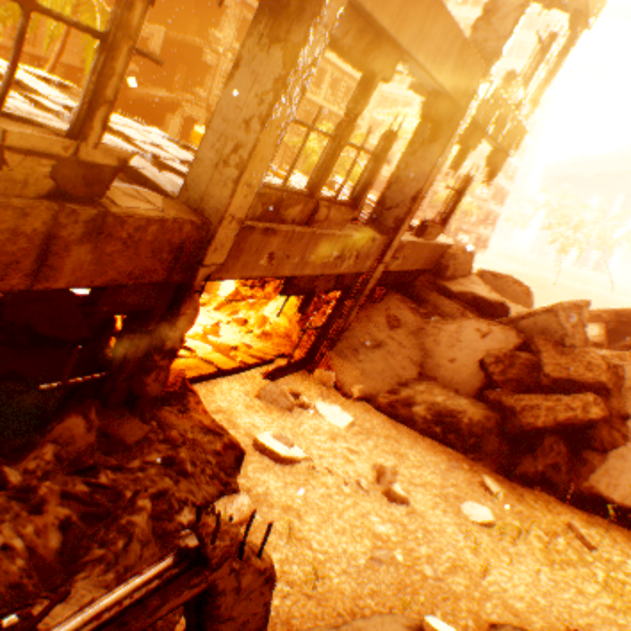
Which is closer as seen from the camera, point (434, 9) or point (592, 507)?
point (434, 9)

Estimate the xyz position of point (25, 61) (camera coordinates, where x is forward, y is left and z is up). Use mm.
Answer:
(31379, 17142, 15008)

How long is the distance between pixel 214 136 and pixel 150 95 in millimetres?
27978

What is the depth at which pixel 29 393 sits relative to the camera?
18.5ft

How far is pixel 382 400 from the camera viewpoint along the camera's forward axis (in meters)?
9.98

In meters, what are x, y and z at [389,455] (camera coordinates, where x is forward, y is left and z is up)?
(8.69, -1.05, -2.05)

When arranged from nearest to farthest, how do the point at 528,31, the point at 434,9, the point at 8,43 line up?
1. the point at 434,9
2. the point at 8,43
3. the point at 528,31

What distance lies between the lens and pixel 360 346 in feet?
35.6

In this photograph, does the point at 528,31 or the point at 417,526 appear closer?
the point at 417,526

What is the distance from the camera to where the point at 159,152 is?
23.5 feet

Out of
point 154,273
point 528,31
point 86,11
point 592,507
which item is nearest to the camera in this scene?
point 154,273

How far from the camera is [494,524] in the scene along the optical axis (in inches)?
307

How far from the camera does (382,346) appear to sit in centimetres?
1109

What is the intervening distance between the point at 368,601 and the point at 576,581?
3.25 meters

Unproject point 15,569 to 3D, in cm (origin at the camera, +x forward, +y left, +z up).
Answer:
(377, 204, -172)

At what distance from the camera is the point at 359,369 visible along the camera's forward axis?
409 inches

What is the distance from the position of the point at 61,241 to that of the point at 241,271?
102 inches

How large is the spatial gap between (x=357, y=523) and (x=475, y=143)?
759 centimetres

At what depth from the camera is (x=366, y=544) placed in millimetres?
6204

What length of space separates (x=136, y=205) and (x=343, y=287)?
5476mm

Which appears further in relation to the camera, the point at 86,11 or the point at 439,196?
the point at 439,196

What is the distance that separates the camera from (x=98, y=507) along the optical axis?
4623mm

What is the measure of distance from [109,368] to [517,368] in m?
7.27
